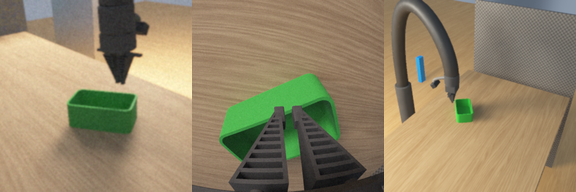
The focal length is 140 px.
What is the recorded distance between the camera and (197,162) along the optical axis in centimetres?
24.0

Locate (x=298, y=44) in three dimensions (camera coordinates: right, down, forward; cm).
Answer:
(1.2, -5.4, 14.5)

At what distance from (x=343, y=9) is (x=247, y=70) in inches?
4.96

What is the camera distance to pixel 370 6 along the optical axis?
12.7 cm

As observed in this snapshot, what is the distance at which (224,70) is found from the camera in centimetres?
14.7

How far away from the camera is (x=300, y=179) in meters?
0.325

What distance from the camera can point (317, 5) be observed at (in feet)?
0.407

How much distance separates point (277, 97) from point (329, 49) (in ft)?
0.260

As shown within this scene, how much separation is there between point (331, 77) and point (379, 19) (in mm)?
101

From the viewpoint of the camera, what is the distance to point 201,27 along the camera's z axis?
11.7 cm

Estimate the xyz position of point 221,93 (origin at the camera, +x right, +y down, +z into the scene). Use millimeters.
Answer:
(-81, -3, 162)

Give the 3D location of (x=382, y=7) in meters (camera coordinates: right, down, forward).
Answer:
(0.119, -0.106, 0.128)

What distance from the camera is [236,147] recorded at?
16.6 cm

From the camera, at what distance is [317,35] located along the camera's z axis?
0.142 metres

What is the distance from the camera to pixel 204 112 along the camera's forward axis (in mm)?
173
